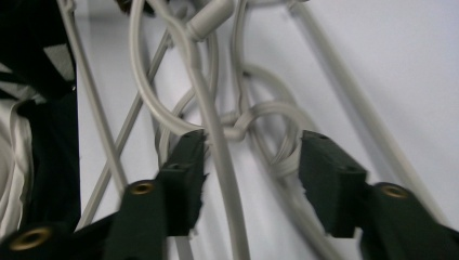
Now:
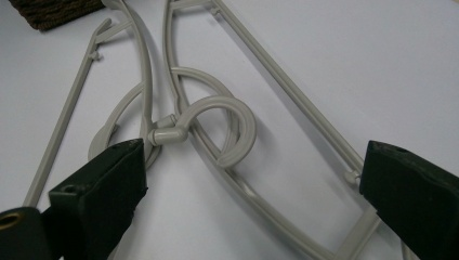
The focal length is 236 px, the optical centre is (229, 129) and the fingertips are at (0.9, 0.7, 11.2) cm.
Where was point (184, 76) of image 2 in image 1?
[249, 74]
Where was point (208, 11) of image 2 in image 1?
[283, 4]
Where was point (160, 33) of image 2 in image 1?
[231, 24]
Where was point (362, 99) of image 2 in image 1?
[443, 123]
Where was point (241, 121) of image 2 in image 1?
[299, 132]
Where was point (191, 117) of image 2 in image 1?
[250, 119]
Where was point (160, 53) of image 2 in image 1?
[229, 46]
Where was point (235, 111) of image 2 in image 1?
[295, 120]
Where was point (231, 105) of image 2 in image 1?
[291, 114]
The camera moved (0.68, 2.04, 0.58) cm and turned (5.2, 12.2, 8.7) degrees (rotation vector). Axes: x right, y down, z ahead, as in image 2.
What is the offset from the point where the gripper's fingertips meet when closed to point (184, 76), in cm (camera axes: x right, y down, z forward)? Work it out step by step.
Match in image 1: (249, 74)
Lens distortion: small
Without the rotation = (249, 74) rotated by (-5.2, -12.2, -8.7) degrees = (192, 97)
Parallax in y = 97 - 76 = 21 px
Pixels from centre = 97 - 129 = -32 px
Depth = (focal length * move down - pixels from centre * move ahead) / parallax = (236 * 2.04 - (-32) * 0.58) / 21 = (481.44 - (-18.56)) / 21 = 500 / 21 = 23.8 cm
Right of the camera = (x - centre x) * depth / focal length = (184 - 229) * 23.8 / 236 = -4.5 cm
Down from the camera = (y - centre y) * depth / focal length = (76 - 129) * 23.8 / 236 = -5.3 cm
Offset = (right, down, depth) - fingertips = (-4.5, -5.3, 23.8) - (0.9, 0.7, 11.2) = (-5.4, -6.0, 12.6) cm
Would the fingertips close on that exact spot? no
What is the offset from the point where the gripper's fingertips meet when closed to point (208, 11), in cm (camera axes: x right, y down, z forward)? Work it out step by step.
Match in image 1: (283, 4)
Lens distortion: small
Without the rotation = (283, 4) rotated by (-5.2, -12.2, -8.7) degrees = (214, 29)
Parallax in y = 29 - 11 = 18 px
Pixels from centre = 29 - 129 = -100 px
Depth = (focal length * move down - pixels from centre * move ahead) / parallax = (236 * 2.04 - (-100) * 0.58) / 18 = (481.44 - (-58)) / 18 = 539.44 / 18 = 30.0 cm
Right of the camera: about -2.6 cm
Down from the camera: about -15.2 cm
Offset = (right, down, depth) - fingertips = (-2.6, -15.2, 30.0) - (0.9, 0.7, 11.2) = (-3.5, -15.9, 18.8) cm
Would the fingertips close on that exact spot? no
